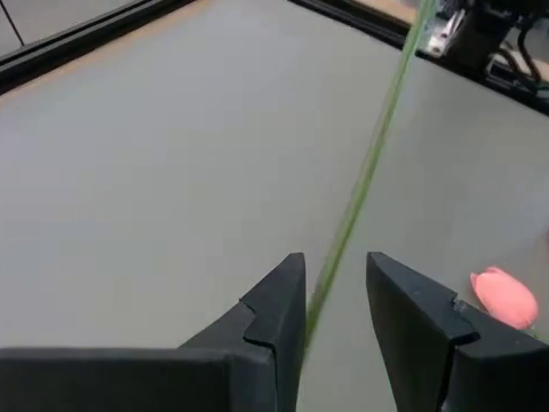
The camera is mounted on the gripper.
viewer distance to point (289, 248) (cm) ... 27.9
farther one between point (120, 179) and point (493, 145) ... point (493, 145)
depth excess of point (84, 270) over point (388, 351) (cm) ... 16.7
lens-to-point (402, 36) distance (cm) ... 49.7
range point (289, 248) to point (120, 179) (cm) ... 14.5
